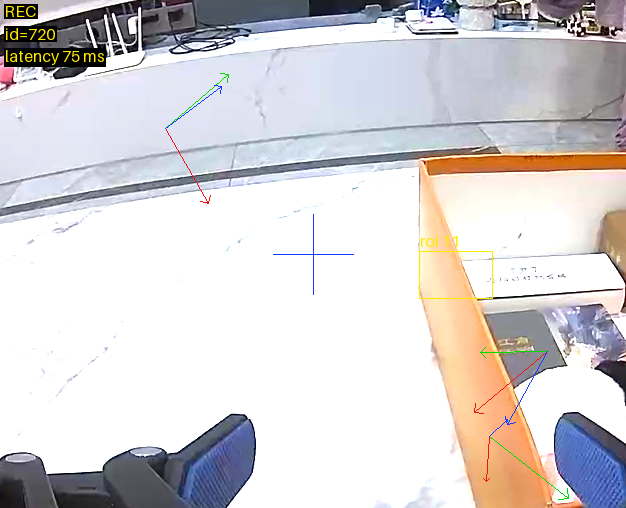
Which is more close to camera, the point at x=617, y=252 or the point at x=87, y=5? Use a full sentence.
Depth-wise, of the point at x=617, y=252 and the point at x=87, y=5, the nearer is the point at x=617, y=252.
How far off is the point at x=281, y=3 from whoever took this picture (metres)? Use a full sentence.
From the viewpoint of this photo, the point at x=281, y=3 is 1.81 m away.
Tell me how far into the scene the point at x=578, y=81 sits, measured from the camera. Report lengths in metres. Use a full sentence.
From the viewpoint of this photo, the point at x=578, y=81 is 1.66 m away.
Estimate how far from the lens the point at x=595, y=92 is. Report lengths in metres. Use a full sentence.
The camera is separated from the point at x=595, y=92 by 1.68 m.
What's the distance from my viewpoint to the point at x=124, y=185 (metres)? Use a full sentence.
The distance from the camera to the point at x=124, y=185 comes out to 1.62 m.
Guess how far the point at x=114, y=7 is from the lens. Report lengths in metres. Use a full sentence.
From where the picture was taken, the point at x=114, y=7 is about 1.73 m away.
